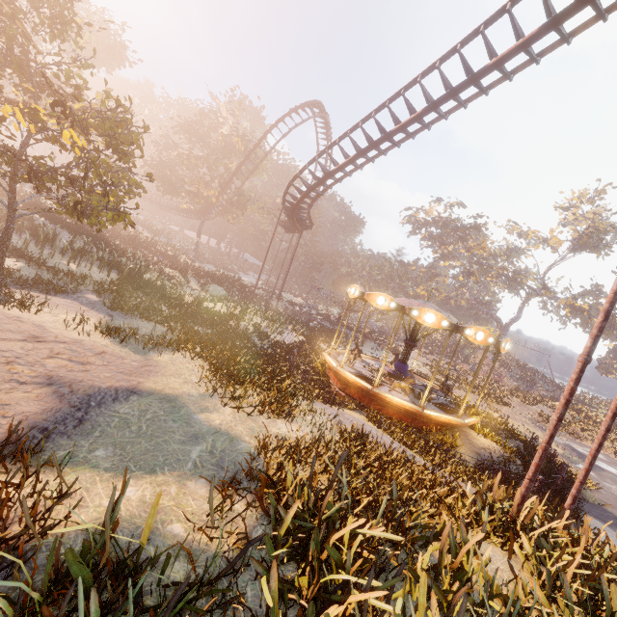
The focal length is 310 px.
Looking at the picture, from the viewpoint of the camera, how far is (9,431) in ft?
13.3

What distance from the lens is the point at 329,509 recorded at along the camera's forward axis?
167 inches

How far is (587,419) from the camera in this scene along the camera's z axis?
114ft

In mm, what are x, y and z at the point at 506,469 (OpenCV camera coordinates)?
(7029, 5729, 10945)

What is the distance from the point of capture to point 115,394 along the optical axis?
6090 millimetres

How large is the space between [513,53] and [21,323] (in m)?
17.1

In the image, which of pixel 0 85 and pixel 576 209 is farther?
pixel 576 209

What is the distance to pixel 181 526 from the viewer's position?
12.7 feet

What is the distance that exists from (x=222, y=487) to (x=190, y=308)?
15072 millimetres

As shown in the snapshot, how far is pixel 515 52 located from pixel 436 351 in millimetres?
44886

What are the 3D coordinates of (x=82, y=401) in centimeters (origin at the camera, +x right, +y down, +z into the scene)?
(-406, 167, 554)

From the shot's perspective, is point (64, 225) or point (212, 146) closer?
point (64, 225)

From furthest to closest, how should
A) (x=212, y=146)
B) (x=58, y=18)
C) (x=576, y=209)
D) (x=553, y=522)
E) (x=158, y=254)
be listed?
(x=576, y=209) > (x=212, y=146) > (x=158, y=254) > (x=58, y=18) > (x=553, y=522)

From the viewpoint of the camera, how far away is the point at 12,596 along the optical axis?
2674mm

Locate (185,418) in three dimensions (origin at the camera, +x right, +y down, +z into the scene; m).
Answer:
(-2.44, 2.19, 6.13)

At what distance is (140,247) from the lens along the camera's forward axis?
3194cm

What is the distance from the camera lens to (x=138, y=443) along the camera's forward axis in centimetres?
500

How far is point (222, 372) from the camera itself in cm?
841

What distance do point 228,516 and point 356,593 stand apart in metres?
1.79

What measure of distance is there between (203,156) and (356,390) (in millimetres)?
35442

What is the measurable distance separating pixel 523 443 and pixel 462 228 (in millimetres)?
42030

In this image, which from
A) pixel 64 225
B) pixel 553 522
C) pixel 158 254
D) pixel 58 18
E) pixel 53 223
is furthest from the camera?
pixel 158 254

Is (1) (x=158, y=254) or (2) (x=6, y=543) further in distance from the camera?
(1) (x=158, y=254)
